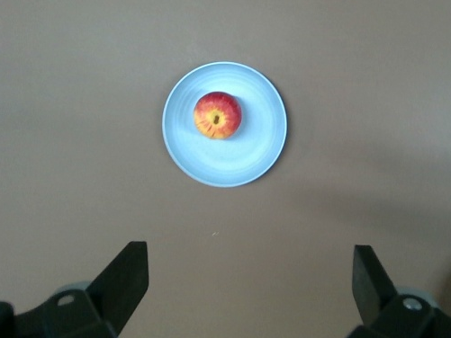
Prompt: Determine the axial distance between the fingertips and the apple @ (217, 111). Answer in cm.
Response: I'd say 35.7 cm.

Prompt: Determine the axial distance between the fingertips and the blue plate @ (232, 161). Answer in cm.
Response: I'd say 41.0 cm.

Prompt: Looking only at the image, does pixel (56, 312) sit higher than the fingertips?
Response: No.

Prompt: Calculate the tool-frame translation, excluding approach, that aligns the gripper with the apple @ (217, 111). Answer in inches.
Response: Shift 2.8 in to the left and 2.5 in up.

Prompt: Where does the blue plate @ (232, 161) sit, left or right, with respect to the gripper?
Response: Looks like left.

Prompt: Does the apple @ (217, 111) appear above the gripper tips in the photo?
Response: Yes.

